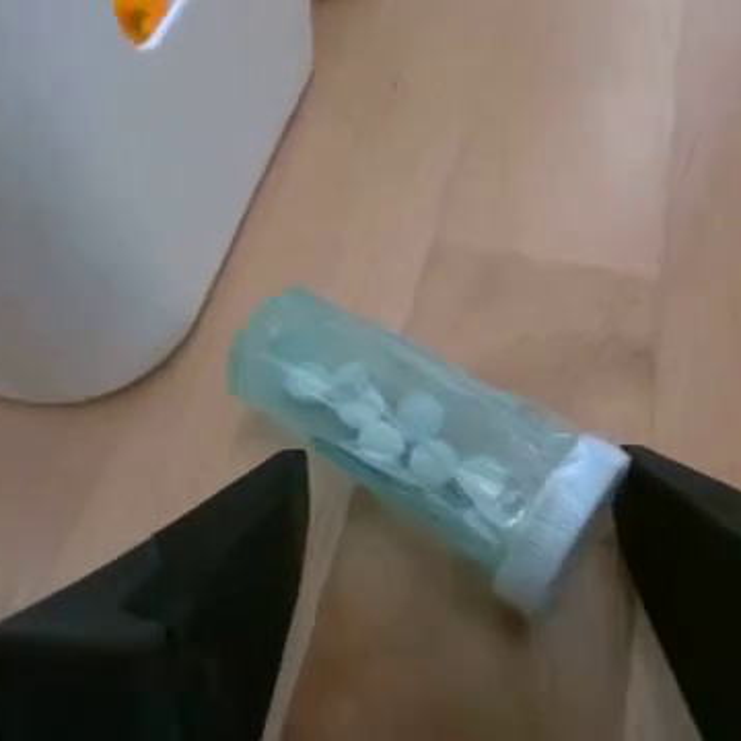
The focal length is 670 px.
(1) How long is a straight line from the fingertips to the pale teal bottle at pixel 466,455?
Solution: 13 millimetres
